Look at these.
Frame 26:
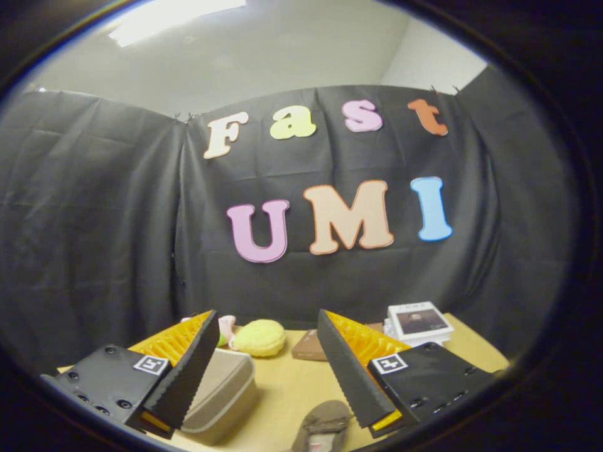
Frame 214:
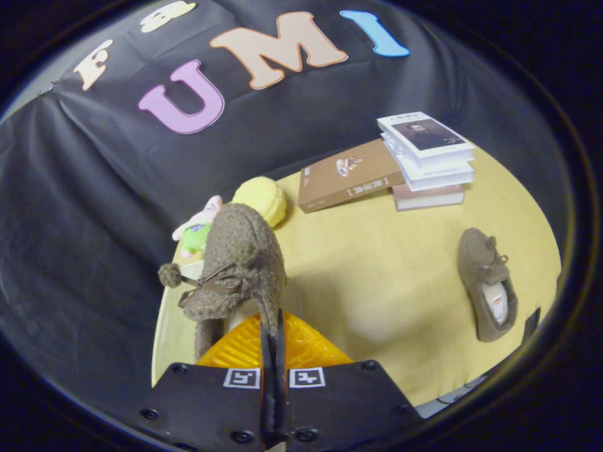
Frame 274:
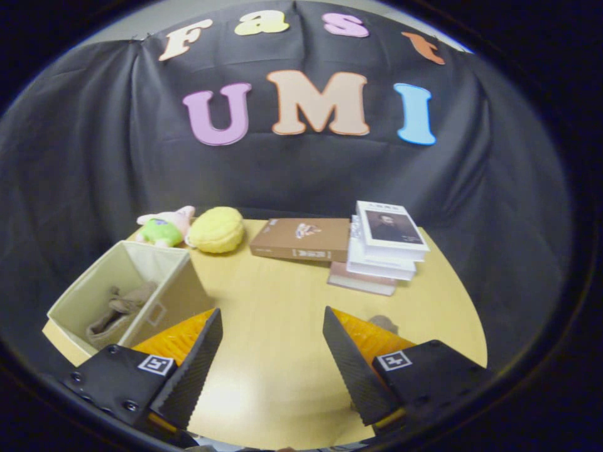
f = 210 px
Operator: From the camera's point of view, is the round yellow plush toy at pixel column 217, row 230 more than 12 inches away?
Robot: yes
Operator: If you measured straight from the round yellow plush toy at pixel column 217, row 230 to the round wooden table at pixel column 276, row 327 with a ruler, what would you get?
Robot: Taking depth into account, the round yellow plush toy at pixel column 217, row 230 and the round wooden table at pixel column 276, row 327 are 12.8 inches apart.
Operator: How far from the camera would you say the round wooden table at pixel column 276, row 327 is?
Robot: The scene depth at the round wooden table at pixel column 276, row 327 is 14.3 inches.
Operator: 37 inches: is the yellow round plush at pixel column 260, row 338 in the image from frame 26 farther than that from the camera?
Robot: no
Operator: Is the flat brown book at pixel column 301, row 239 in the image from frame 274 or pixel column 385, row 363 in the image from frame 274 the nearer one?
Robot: Comparing the flat brown book at pixel column 301, row 239 in the image from frame 274 and pixel column 385, row 363 in the image from frame 274, the smaller distance from the camera belongs to pixel column 385, row 363 in the image from frame 274.
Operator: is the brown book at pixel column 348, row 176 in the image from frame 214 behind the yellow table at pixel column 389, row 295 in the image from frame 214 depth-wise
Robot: yes
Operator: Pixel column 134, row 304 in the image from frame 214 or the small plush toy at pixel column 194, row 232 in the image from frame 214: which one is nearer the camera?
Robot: Of the two, pixel column 134, row 304 in the image from frame 214 and the small plush toy at pixel column 194, row 232 in the image from frame 214, the one nearest the camera is the small plush toy at pixel column 194, row 232 in the image from frame 214.
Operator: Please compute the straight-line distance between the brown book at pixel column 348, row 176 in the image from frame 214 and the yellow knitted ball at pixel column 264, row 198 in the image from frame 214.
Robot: The straight-line distance between the brown book at pixel column 348, row 176 in the image from frame 214 and the yellow knitted ball at pixel column 264, row 198 in the image from frame 214 is 8.4 inches.
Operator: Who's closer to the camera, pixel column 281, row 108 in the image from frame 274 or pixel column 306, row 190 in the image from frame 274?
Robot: Weighing pixel column 281, row 108 in the image from frame 274 against pixel column 306, row 190 in the image from frame 274 for camera distance, the nearer is pixel column 281, row 108 in the image from frame 274.
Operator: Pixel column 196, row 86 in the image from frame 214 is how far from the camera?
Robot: Seen from the camera, pixel column 196, row 86 in the image from frame 214 lies at a depth of 18.4 inches.
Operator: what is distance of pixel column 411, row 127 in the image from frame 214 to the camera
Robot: Pixel column 411, row 127 in the image from frame 214 has a depth from the camera of 17.4 inches.
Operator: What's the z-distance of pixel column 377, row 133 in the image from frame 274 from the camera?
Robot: Seen from the camera, pixel column 377, row 133 in the image from frame 274 lies at a depth of 26.3 inches.
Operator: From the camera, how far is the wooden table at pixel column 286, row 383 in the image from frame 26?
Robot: Looking through the camera, the wooden table at pixel column 286, row 383 in the image from frame 26 is about 14.7 inches away.
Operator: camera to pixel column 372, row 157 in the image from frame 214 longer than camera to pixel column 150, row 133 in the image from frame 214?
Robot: no
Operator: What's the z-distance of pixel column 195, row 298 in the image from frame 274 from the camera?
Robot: In camera coordinates, pixel column 195, row 298 in the image from frame 274 has a depth of 12.6 inches.
